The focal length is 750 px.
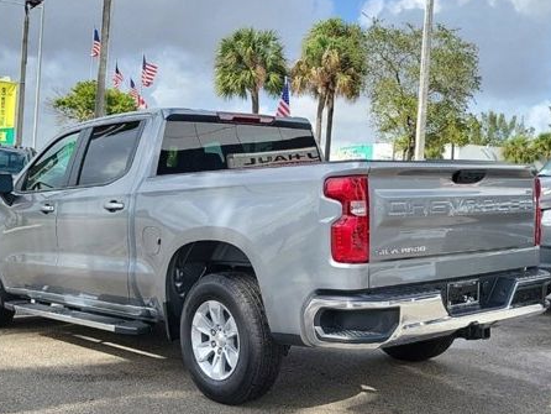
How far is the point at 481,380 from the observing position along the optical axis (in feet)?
18.0

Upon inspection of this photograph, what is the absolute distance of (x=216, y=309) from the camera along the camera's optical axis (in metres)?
4.74

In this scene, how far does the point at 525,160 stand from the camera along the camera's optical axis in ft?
218

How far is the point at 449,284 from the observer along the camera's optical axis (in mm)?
4466

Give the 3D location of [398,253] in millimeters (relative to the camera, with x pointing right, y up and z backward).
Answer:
(692, -265, -4219)

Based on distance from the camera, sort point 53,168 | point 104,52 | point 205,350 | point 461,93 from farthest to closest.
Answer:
point 461,93
point 104,52
point 53,168
point 205,350

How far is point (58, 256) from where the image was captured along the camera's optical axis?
6054mm

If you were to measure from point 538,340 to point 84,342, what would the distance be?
4.13 metres

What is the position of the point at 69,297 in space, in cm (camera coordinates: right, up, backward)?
(-165, -72, -595)

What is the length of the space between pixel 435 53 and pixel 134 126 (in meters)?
28.4

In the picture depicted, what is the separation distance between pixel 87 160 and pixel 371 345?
3.06 meters

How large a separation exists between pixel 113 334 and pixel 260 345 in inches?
109

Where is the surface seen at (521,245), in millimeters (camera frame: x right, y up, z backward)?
(1645, -256, -5014)

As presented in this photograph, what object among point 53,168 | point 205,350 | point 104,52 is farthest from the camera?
point 104,52

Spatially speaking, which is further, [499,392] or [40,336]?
[40,336]

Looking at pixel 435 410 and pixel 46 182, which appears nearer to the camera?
pixel 435 410

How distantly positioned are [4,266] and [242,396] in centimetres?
316

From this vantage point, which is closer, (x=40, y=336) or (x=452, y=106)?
(x=40, y=336)

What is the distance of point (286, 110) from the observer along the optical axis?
27.1 meters

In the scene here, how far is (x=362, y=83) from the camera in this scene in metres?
37.7

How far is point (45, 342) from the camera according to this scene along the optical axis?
6.43 metres

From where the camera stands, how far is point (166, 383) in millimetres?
5199

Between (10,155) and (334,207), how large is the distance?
10.7 metres
